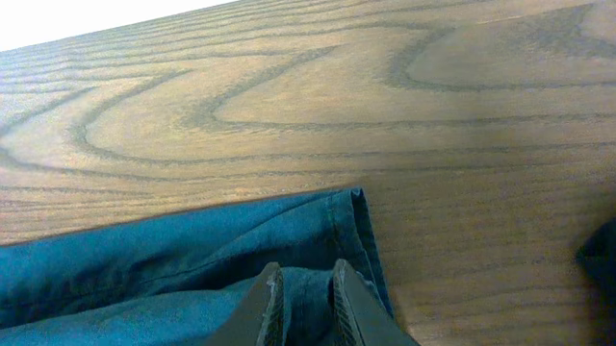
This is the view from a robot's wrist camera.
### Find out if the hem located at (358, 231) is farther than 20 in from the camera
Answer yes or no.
no

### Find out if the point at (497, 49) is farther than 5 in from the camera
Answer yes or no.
yes

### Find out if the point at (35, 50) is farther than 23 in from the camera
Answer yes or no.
no

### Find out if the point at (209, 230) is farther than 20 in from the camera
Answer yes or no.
no

